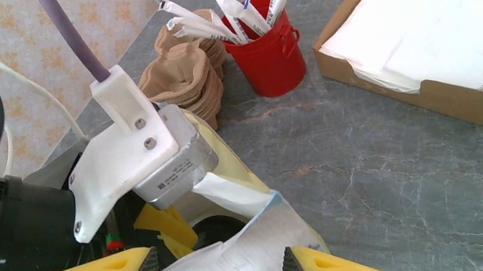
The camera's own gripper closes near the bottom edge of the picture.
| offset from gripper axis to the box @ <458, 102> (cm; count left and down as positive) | -24.9, 4.0 |
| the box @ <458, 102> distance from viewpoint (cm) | 33.7 |
